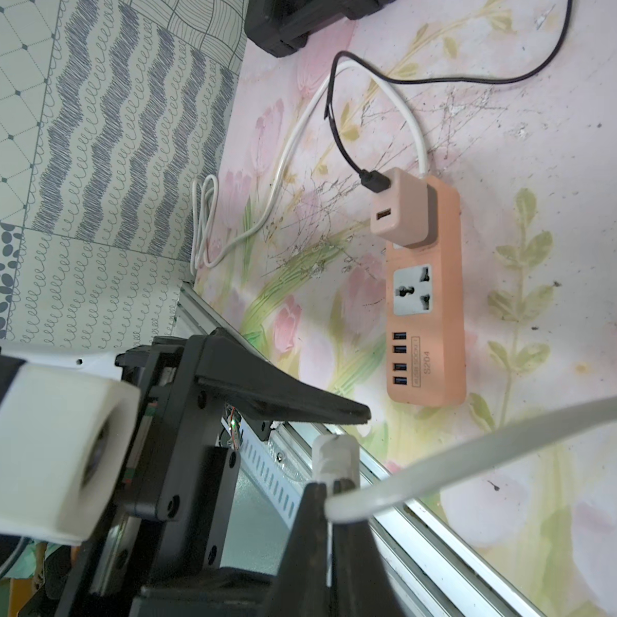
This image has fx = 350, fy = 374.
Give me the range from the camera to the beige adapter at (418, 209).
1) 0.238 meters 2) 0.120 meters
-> 1
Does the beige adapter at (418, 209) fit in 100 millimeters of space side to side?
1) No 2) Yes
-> 2
